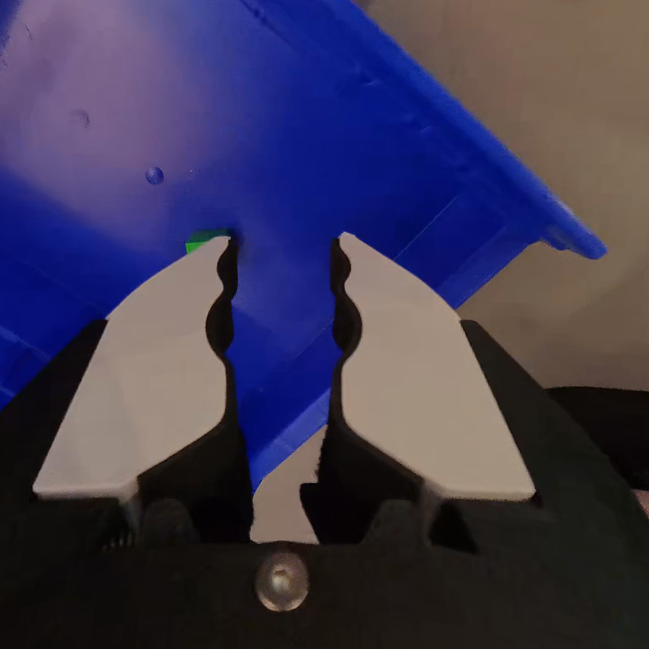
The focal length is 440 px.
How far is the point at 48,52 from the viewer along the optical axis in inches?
7.28

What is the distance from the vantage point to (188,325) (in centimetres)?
8.9

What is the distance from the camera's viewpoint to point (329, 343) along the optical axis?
26.1cm

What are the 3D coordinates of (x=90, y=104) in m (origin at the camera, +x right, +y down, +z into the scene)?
(-0.118, -0.110, 0.198)

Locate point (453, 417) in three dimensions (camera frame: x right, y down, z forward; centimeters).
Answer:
(2.0, 1.5, 7.6)

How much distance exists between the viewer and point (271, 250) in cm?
24.3

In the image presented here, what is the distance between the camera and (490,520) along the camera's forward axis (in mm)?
64

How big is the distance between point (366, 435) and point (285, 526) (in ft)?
1.092

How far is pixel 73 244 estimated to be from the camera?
0.234 metres

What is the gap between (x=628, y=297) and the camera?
0.882 feet

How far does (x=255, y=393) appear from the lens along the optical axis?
0.293 metres

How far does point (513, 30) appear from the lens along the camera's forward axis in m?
0.195

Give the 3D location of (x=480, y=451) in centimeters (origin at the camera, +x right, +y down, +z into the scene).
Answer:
(2.3, 1.9, 7.2)
